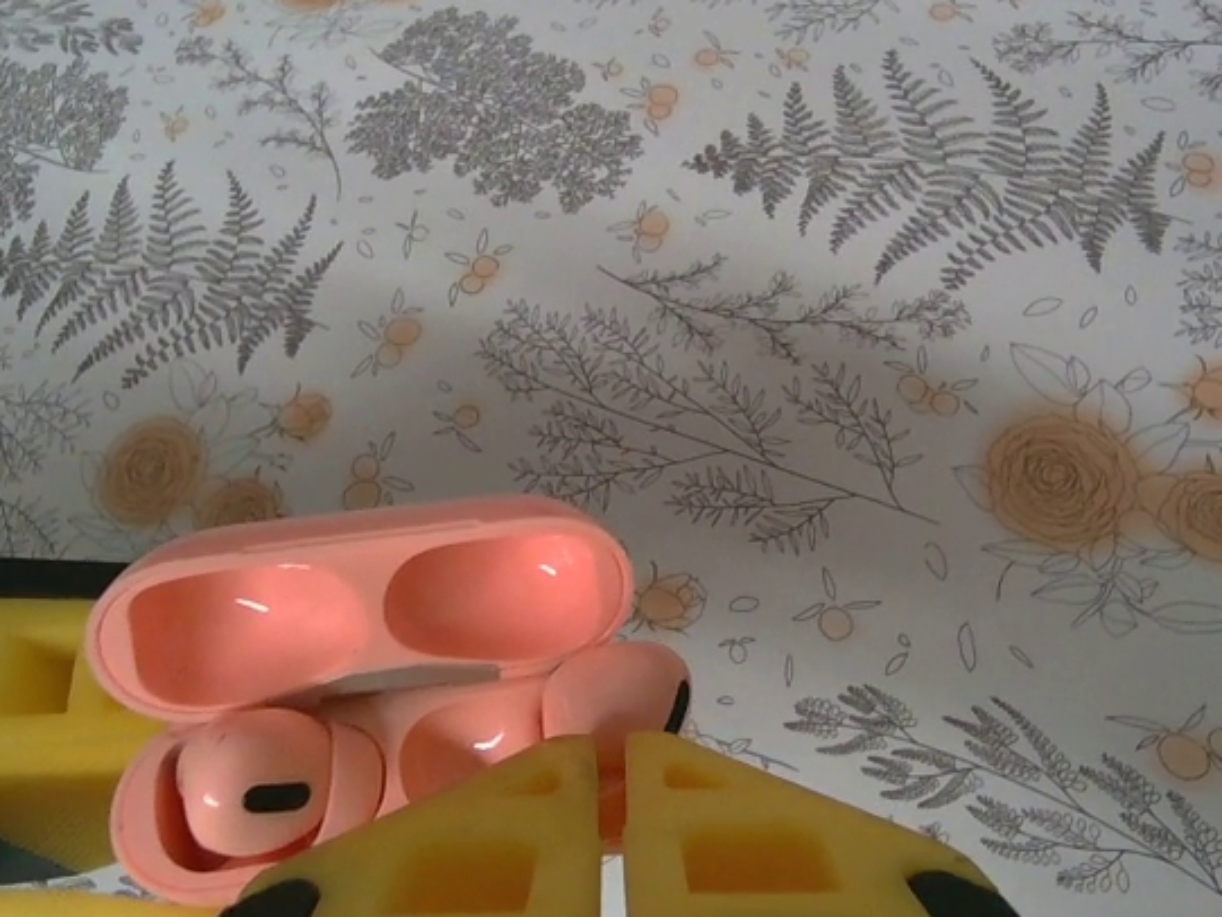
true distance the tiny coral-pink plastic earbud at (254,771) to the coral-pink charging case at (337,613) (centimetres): 2
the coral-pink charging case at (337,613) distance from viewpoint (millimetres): 99
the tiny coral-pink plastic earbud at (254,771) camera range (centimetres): 9
